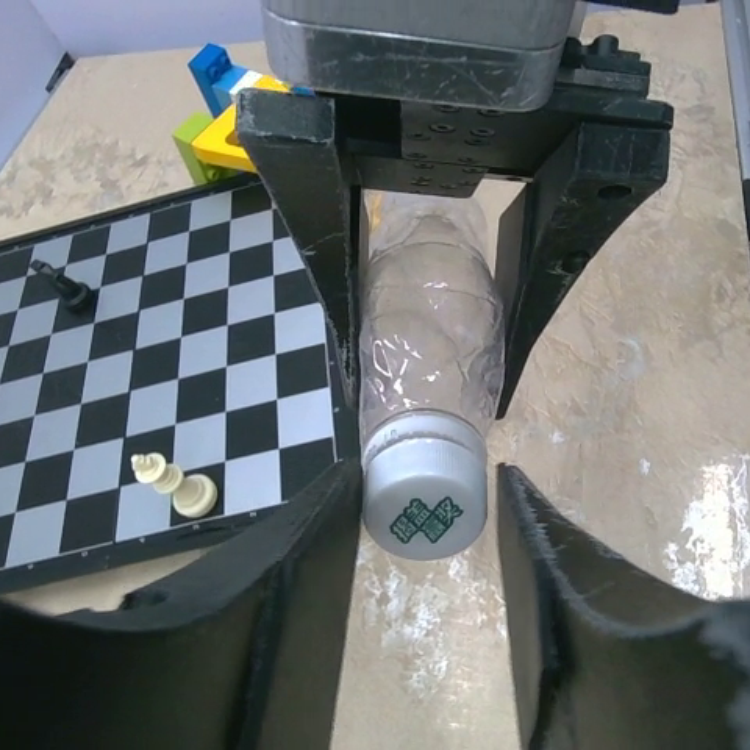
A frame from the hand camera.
Q: After a pan to centre the chessboard @ 197,360 that goes twice as far as needed, on which side of centre does the chessboard @ 197,360 end up, right or left? Return JSON.
A: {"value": "right"}
Q: If you rotated this photo by 180 degrees, would the labelled bottle @ 430,335 be the higher of the two, compared with the white cap @ 424,460? Return JSON.
A: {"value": "no"}
